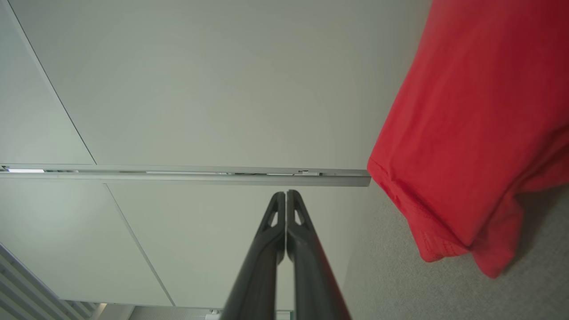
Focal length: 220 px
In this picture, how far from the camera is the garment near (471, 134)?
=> 13 centimetres
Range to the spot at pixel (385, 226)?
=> 34 centimetres
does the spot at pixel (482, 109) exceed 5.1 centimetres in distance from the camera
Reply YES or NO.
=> YES
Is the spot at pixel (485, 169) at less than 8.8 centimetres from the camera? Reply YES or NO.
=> NO
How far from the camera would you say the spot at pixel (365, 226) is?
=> 43 centimetres
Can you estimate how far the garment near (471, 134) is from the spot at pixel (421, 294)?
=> 20 centimetres
